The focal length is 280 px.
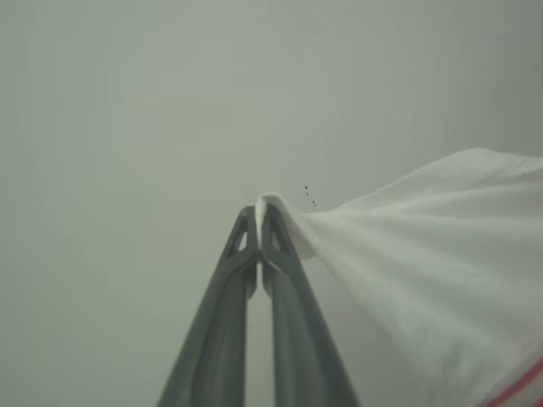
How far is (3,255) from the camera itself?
37.5cm

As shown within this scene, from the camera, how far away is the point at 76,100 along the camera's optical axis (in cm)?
39.6

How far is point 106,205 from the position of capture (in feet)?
1.315

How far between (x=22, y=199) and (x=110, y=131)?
0.155 m

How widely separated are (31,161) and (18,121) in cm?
6.2

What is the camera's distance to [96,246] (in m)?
0.401

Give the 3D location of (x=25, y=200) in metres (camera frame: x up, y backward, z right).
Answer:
(0.004, -0.379, -0.348)

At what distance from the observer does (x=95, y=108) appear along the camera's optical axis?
402 millimetres

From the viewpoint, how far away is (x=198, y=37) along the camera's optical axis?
0.441 metres

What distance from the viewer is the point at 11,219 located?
0.375m

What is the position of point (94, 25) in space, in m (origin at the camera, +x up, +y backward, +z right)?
(0.271, -0.399, -0.270)

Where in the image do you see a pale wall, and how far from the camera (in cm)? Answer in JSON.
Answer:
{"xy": [76, 113], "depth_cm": 39.6}

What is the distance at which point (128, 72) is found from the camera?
0.412 metres

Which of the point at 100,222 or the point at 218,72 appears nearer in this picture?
the point at 100,222

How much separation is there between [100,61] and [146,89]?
0.257ft

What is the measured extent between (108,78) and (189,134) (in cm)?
14.7
